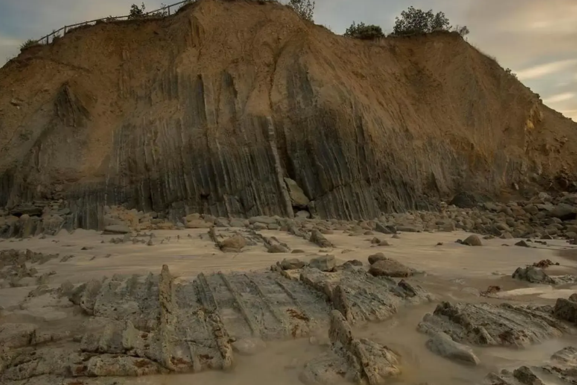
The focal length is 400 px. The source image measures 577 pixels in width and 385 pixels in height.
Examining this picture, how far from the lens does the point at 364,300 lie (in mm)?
5267

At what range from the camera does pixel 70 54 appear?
2032 centimetres

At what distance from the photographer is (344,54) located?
70.3ft

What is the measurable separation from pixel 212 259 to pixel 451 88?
18.8 m

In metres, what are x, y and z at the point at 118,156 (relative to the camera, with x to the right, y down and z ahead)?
(-6.75, -1.40, 16.89)

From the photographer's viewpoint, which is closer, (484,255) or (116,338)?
(116,338)

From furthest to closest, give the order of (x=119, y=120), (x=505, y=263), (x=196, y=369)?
1. (x=119, y=120)
2. (x=505, y=263)
3. (x=196, y=369)

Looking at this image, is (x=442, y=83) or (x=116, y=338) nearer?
(x=116, y=338)

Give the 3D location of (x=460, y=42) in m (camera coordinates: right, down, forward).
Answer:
(9.97, -8.55, 23.17)

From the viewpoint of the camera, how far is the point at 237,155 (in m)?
16.4

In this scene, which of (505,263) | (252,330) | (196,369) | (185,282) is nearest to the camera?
(196,369)

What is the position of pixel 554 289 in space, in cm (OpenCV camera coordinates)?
(433, 158, 611)

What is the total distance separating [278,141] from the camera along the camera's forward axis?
1694cm

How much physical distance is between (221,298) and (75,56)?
62.5 feet

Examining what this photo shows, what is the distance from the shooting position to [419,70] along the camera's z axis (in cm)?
2254

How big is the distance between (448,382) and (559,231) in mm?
12631

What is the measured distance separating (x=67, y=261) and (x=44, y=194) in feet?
30.9

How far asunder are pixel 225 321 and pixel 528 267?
551 centimetres

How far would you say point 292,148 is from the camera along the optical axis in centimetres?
1684

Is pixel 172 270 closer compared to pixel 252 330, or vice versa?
pixel 252 330

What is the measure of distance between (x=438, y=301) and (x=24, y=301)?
5487 millimetres

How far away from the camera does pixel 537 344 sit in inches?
159

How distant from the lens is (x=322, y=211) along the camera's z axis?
15689 mm
